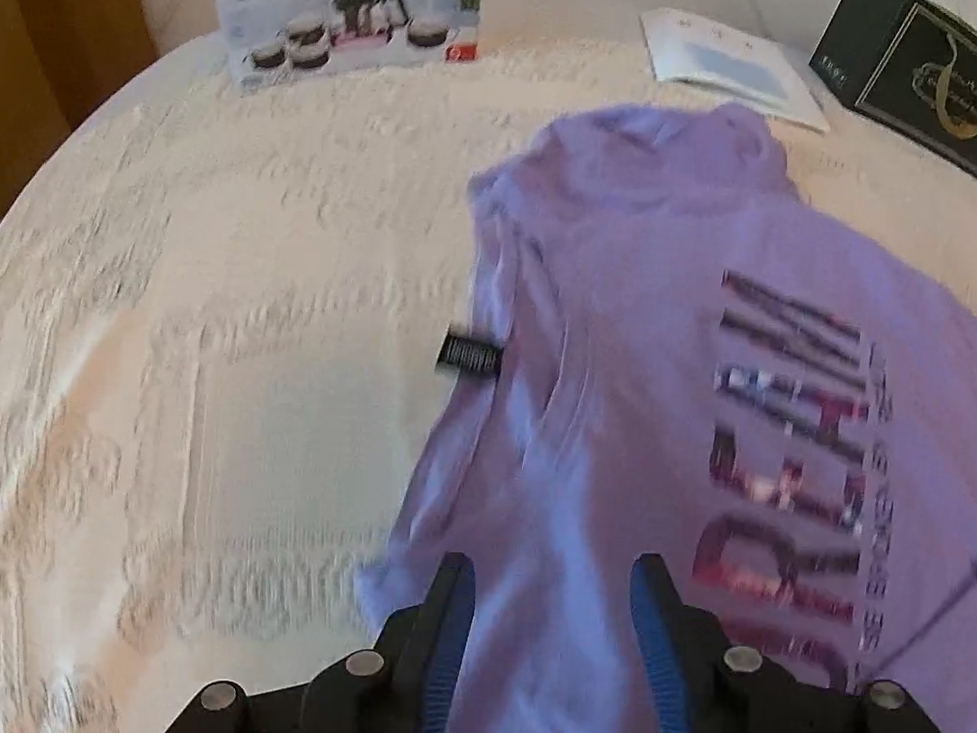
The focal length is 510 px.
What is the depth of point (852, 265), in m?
0.263
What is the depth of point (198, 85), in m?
0.285
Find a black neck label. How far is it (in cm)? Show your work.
Pixel: (467, 355)
Edge pixels: (441, 347), (501, 363)
Size in pixels = sqrt((501 - 441)^2 + (363 - 347)^2) = 62 px
Real size ≈ 2.6 cm
Depth = focal length * real size / size in pixels = 510 * 2.6 / 62 = 21.4 cm
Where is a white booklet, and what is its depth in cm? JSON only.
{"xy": [726, 61], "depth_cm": 33.5}
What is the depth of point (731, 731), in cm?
6.5
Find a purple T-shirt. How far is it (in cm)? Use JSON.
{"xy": [635, 392], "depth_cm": 20.7}
